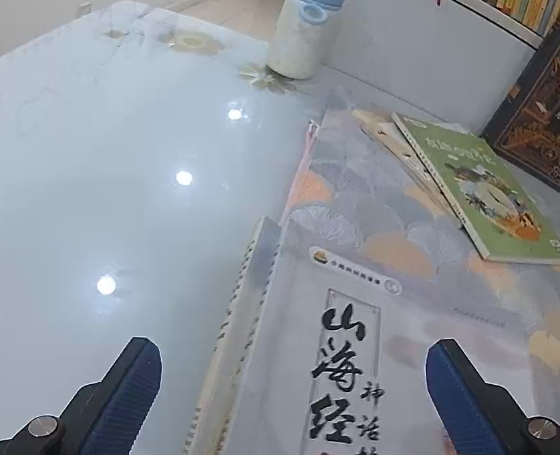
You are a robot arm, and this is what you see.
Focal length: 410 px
distance from camera to pixel (51, 321):
19.5 centimeters
pixel (71, 237) z distance from camera:
23.7 centimeters
pixel (452, 249) distance to camera:
33.5 centimeters
depth reading for pixel (493, 180):
45.0 centimeters
pixel (207, 277) depth value:
24.9 centimeters
depth of pixel (122, 230):
25.5 centimeters
pixel (477, 325) range from camera:
21.9 centimeters
3D distance between pixel (452, 249) and pixel (71, 237):
29.9 centimeters
